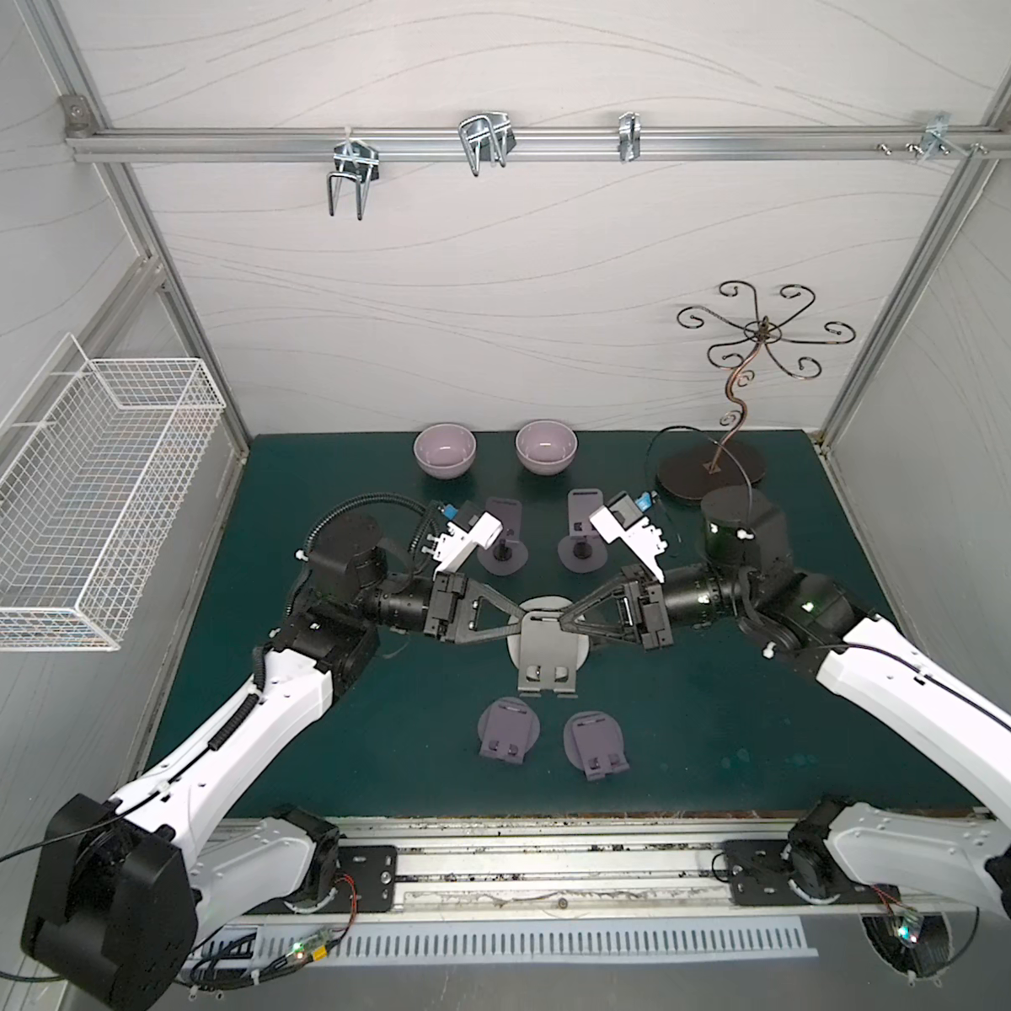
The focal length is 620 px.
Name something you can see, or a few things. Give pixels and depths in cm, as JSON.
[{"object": "aluminium base rail", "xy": [455, 871], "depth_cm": 76.5}, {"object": "white vent strip", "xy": [353, 941], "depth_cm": 71.3}, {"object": "white wire basket", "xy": [58, 526], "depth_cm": 70.4}, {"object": "brown metal jewelry tree", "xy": [719, 467], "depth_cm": 116.6}, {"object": "horizontal aluminium rail", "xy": [81, 142], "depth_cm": 78.2}]
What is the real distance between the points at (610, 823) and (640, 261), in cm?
82.9
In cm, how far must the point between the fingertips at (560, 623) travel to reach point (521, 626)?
4.0
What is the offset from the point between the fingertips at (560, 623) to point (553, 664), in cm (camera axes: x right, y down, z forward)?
-0.8, 4.2, 0.2
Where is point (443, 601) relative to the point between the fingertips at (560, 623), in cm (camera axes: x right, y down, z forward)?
-11.6, -2.5, -2.4
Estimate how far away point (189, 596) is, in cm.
106.8
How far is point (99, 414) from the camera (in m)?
0.797
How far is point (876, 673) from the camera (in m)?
0.487
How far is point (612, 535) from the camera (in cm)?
60.3
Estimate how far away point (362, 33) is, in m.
0.748
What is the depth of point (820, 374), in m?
0.864
